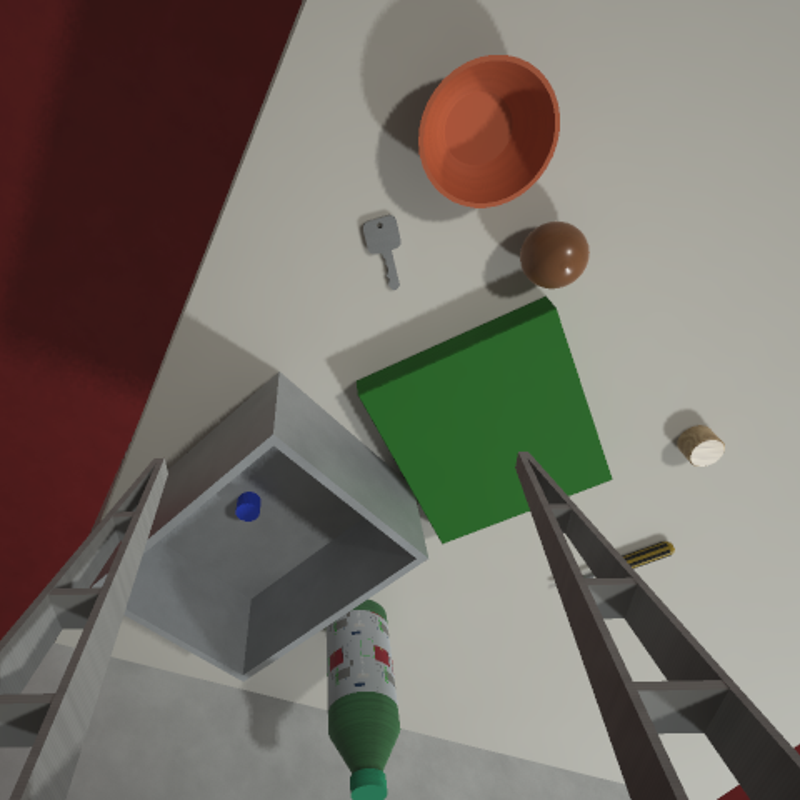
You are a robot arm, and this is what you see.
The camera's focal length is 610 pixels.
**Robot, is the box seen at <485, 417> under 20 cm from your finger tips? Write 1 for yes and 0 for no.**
0

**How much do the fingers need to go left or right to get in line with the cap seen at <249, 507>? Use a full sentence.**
The TCP must translate sideways to align with the cap seen at <249, 507>, by 7.9 cm left.

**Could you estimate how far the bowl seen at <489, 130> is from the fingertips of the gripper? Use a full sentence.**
From the fingertips, the distance to the bowl seen at <489, 130> comes to 31.1 cm.

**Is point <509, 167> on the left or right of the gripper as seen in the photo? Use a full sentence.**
Point <509, 167> lies to the gripper's right.

